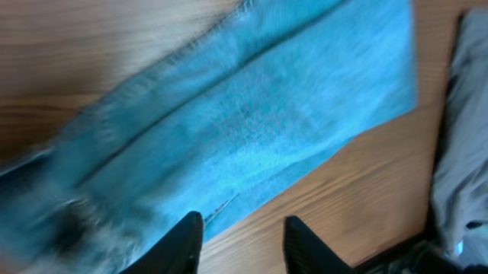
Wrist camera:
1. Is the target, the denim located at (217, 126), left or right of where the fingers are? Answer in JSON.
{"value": "left"}
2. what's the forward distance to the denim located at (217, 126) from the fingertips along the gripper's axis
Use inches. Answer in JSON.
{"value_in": 6}
